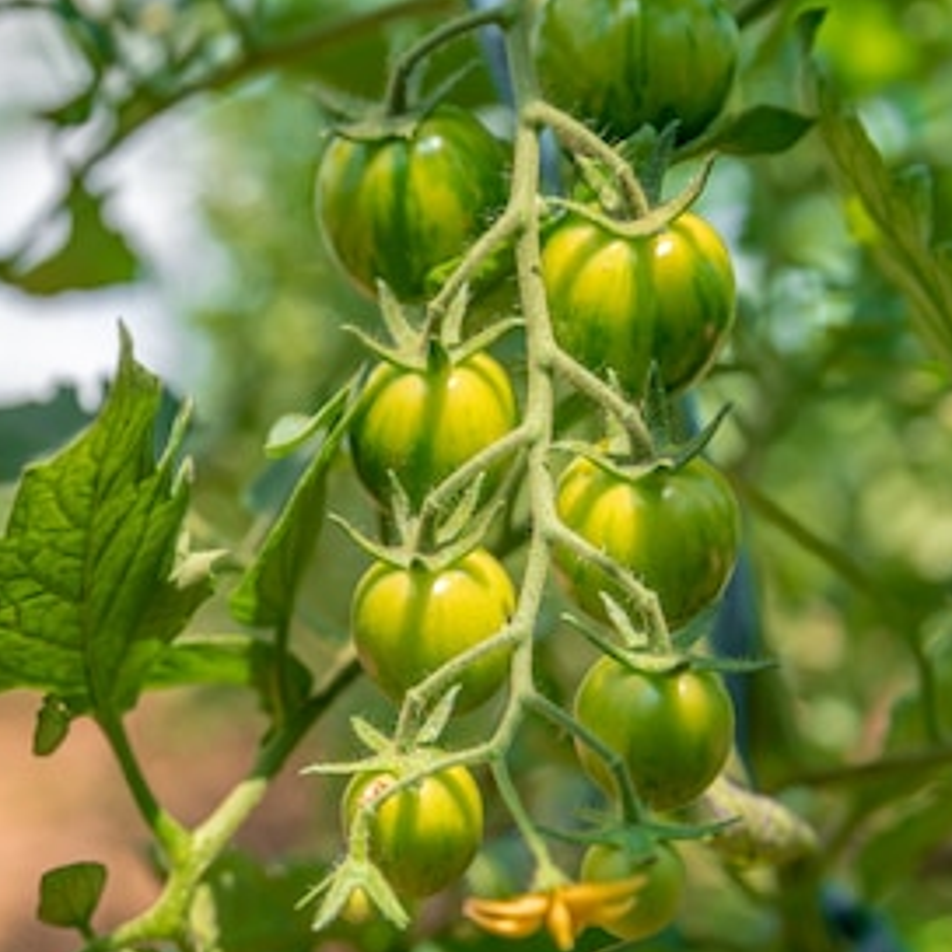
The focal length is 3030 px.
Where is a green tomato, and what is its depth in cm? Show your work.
Position in the image: (642, 299)
Endpoints: (544, 271), (729, 323)
Span in the image = sqrt((729 - 544)^2 + (323 - 271)^2) = 192 px
Real span ≈ 2.7 cm
Distance = focal length * real span / span in the image = 3030 * 2.7 / 192 = 42.6 cm
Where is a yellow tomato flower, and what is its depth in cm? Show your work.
Position in the image: (558, 908)
Endpoints: (467, 918), (645, 887)
Span in the image = sqrt((645 - 467)^2 + (918 - 887)^2) = 181 px
Real span ≈ 2.3 cm
Distance = focal length * real span / span in the image = 3030 * 2.3 / 181 = 38.5 cm
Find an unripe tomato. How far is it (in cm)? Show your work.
Position in the image: (638, 50)
Endpoints: (537, 43), (736, 61)
Span in the image = sqrt((736 - 537)^2 + (61 - 43)^2) = 200 px
Real span ≈ 2.9 cm
Distance = focal length * real span / span in the image = 3030 * 2.9 / 200 = 43.9 cm
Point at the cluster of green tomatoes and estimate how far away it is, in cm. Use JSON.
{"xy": [603, 488], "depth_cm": 41.0}
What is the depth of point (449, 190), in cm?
44.1
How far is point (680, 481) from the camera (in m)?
0.408
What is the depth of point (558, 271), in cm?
42.3
